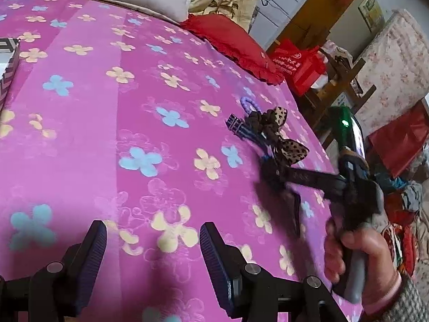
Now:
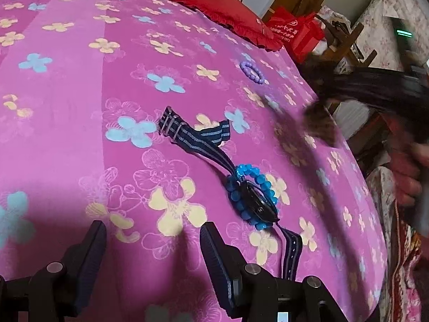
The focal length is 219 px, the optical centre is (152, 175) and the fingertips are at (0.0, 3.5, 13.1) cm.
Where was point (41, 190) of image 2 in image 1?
[62, 205]
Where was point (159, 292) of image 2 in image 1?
[154, 296]
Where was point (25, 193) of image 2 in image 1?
[49, 206]
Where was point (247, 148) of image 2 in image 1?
[238, 182]
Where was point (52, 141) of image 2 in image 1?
[73, 163]
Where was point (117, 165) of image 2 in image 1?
[128, 190]
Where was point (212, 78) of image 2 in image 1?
[213, 114]
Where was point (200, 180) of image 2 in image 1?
[195, 208]
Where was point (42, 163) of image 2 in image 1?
[64, 182]
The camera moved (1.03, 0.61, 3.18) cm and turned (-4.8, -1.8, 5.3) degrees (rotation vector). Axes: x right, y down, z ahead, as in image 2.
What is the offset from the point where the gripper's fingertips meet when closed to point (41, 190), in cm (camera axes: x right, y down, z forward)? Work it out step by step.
In image 1: (62, 205)
Lens distortion: too large to triangulate
Depth ≈ 12.8 cm
Right of the camera ≈ -7.1 cm
Down from the camera ≈ 1.0 cm
From the fingertips = (right, down, depth) − fingertips = (-7.1, 1.0, 12.8) − (0.0, 3.5, 13.1) = (-7.1, -2.5, -0.3) cm
Would the fingertips close on that exact spot? no
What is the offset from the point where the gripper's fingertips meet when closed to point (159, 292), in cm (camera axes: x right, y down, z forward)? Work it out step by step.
In image 1: (154, 296)
Lens distortion: too large to triangulate
Depth ≈ 12.1 cm
Right of the camera ≈ 0.4 cm
Down from the camera ≈ 7.2 cm
From the fingertips = (right, down, depth) − fingertips = (0.4, 7.2, 12.1) − (0.0, 3.5, 13.1) = (0.4, 3.7, -1.0) cm
Would the fingertips close on that exact spot? no
